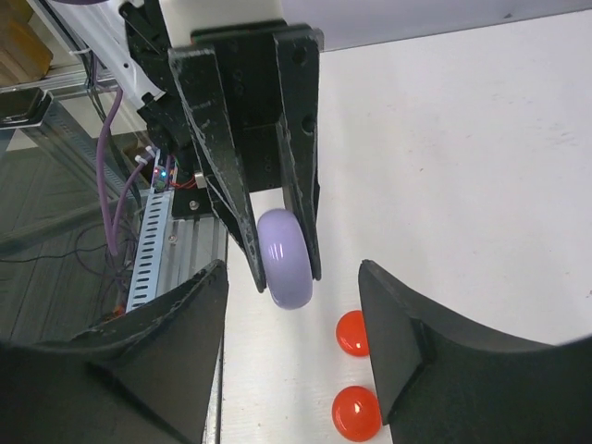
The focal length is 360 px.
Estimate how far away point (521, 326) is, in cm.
38.0
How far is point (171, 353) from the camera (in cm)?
8.0
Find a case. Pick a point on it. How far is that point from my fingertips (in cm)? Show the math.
Where the fingertips would meet: pixel (293, 267), depth ≈ 14.9 cm
Case: pixel (285, 257), depth ≈ 16.4 cm
Ahead = object depth − fingertip depth = 16.4 − 14.9 = 1.5 cm
Right of the fingertips ≈ -0.4 cm
Down from the fingertips ≈ -0.3 cm
Straight-line distance = √(ahead² + right² + down²) = √(1.5² + (-0.4)² + (-0.3)²) = 1.6 cm
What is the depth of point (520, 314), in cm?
38.6
